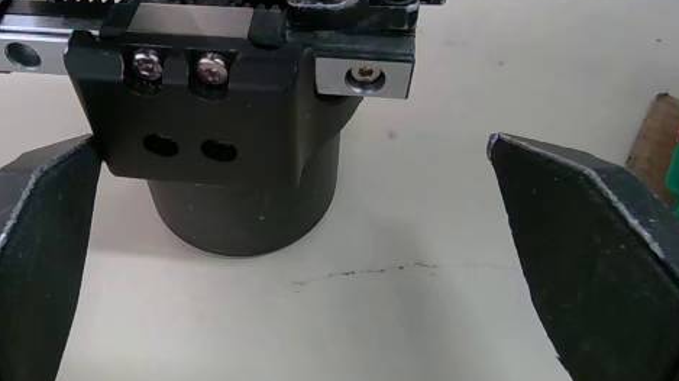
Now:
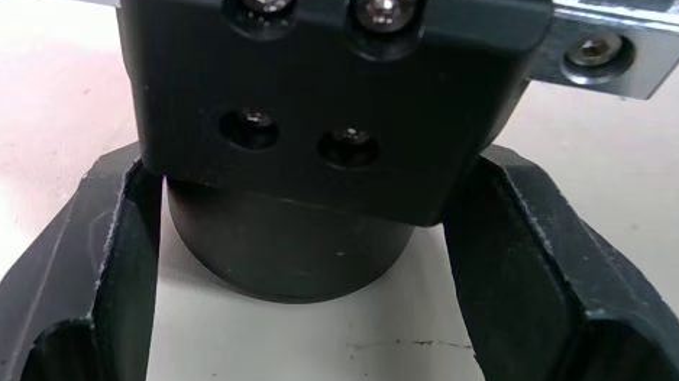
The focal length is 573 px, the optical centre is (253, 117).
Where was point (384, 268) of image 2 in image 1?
[314, 223]
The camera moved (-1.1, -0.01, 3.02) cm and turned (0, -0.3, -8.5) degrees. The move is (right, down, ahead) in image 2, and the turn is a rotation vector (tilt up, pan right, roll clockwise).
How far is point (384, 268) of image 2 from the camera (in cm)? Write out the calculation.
Match in image 1: (314, 223)
Lens distortion: small
Corrected for the turn = (314, 223) rotated by (0, 0.3, 8.5) degrees = (301, 231)
Shift in x = 301 - 384 = -83 px
Pixels from centre = 301 - 253 = 48 px
Depth = (focal length * move right - pixels from centre * move ahead) / shift = (573 * (-1.1) - 48 * 3.02) / (-83) = (-630.3 - 144.96) / (-83) = -775.26 / (-83) = 9.3 cm
